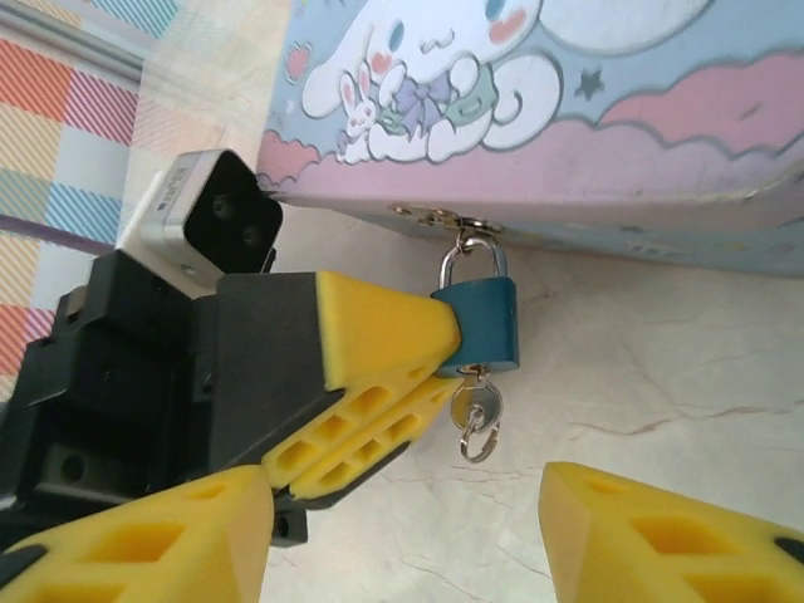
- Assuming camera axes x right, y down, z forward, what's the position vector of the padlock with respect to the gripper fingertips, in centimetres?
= 2.2, -3.5, 3.8
